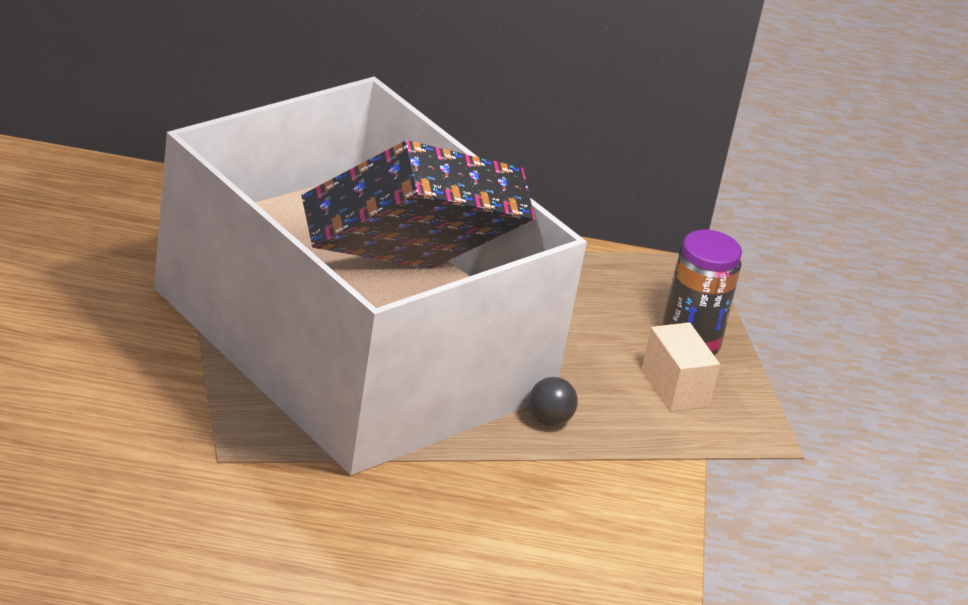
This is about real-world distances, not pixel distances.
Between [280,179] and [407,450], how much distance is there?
0.417m

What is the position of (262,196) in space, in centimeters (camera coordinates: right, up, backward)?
(-26.9, 12.9, -290.4)

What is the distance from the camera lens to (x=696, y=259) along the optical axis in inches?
112.17

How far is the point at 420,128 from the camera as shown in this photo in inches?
113.03

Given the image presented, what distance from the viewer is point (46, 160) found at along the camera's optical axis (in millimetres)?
3078

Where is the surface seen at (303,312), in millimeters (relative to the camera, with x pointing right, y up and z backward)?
(-198, -11, -2631)

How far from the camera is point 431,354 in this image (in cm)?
262.3

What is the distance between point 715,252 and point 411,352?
1.496ft

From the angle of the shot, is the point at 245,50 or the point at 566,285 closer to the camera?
the point at 566,285

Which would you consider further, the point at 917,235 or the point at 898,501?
the point at 917,235

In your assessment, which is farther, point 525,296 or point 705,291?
point 705,291

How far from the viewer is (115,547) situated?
2.497 metres

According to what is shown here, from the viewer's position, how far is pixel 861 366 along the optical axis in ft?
13.725

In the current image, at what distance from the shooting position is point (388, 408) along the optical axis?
2625 mm

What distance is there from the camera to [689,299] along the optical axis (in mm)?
2876

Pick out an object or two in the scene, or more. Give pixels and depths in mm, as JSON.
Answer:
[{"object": "ball", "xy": [553, 401], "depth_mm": 2736}]

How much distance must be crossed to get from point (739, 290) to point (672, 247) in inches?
38.65

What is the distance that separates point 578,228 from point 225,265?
0.761 m
